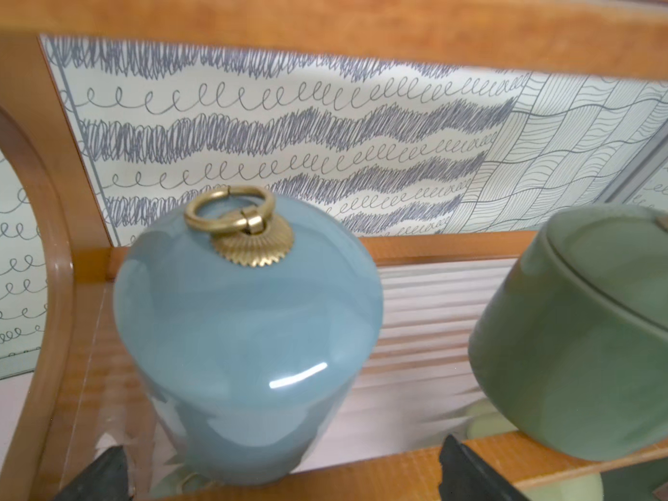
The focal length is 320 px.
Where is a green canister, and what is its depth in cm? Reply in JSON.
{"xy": [612, 340], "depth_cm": 10.3}
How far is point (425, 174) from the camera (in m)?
0.367
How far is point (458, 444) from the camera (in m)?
0.090
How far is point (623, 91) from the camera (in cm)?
40.1
